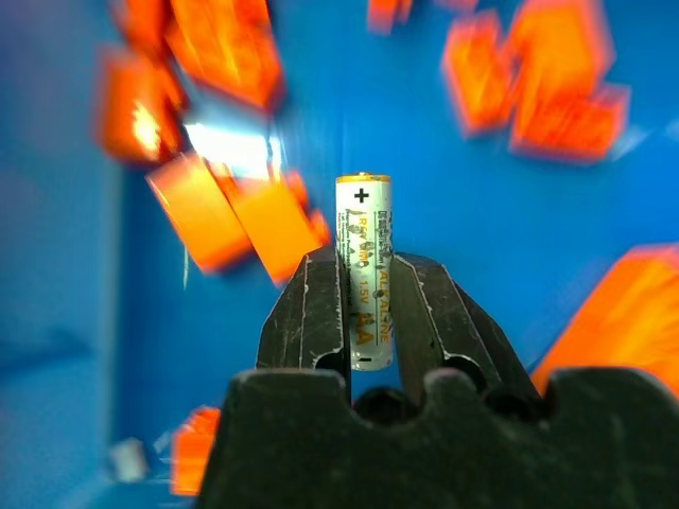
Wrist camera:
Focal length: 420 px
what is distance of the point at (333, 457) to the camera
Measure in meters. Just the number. 0.049
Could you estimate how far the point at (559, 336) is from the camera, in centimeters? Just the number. 13.4
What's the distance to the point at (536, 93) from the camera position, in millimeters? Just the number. 130
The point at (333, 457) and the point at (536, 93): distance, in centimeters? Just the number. 12.7
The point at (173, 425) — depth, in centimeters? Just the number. 13.0
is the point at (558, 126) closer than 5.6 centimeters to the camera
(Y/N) N
